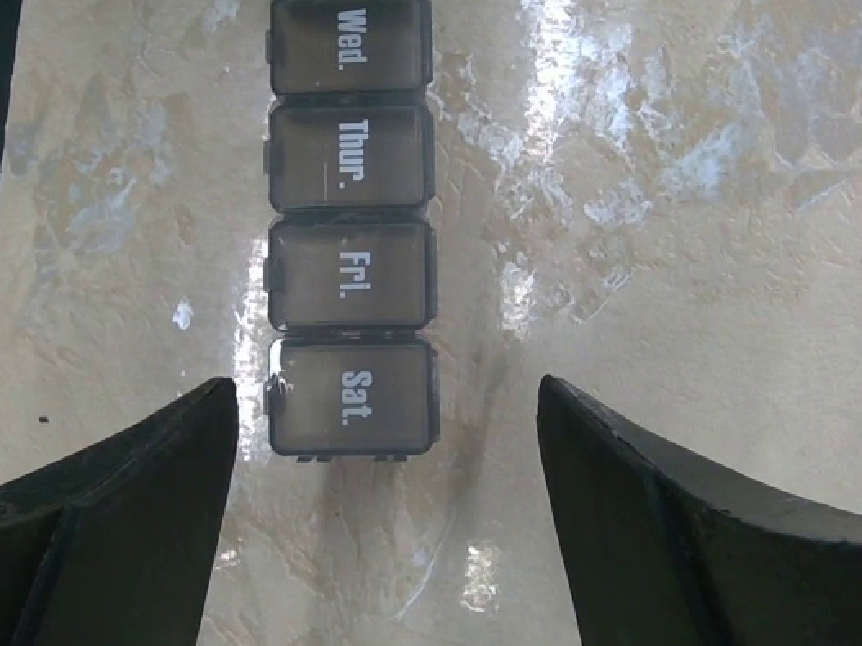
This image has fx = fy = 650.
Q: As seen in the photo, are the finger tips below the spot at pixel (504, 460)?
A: No.
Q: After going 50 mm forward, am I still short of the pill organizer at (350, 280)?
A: No.
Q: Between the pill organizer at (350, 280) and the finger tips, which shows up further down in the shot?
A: The finger tips.
